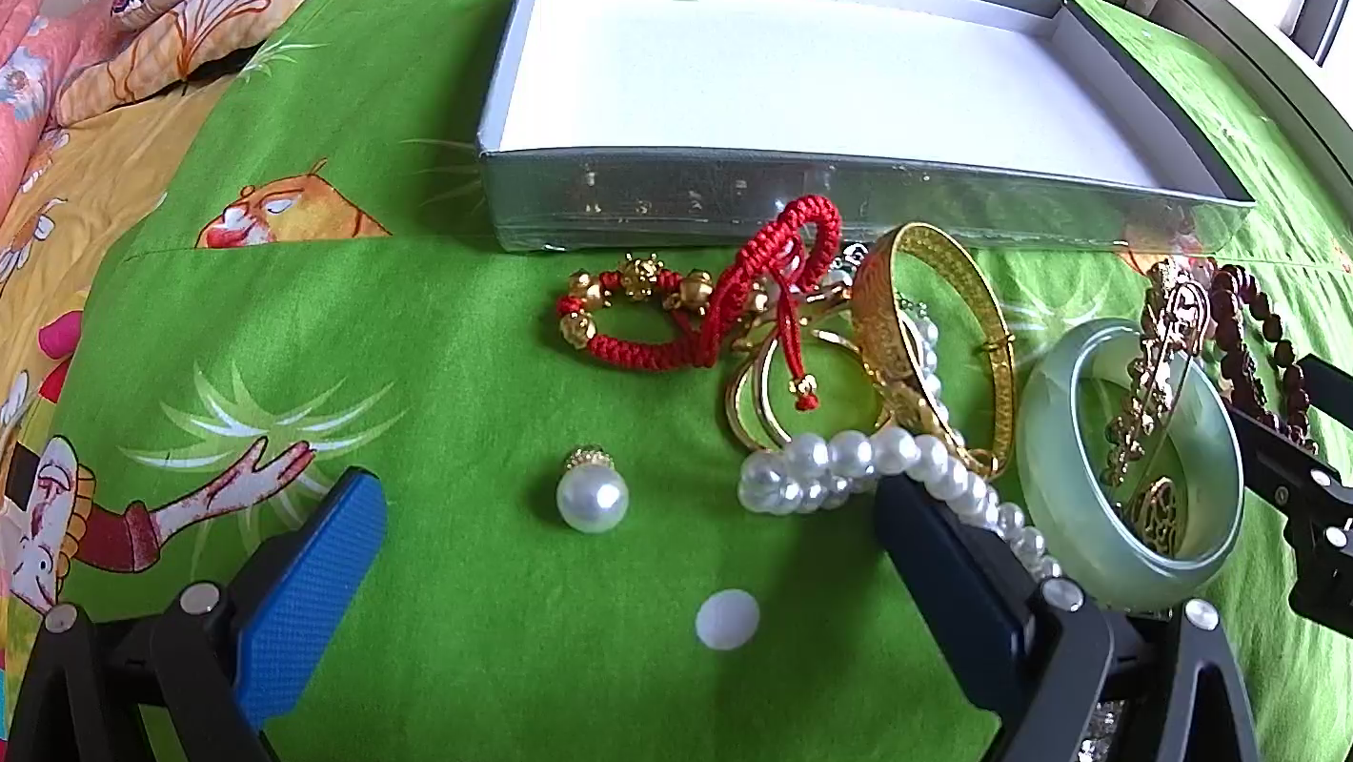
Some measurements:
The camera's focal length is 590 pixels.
In this image, the depth of the pearl at <593, 492> is roughly 10.5 cm.
From the viewpoint of this photo, the shallow grey box is 19.6 cm away.
The span of the pearl at <593, 492> from edge to edge is 1.3 cm.
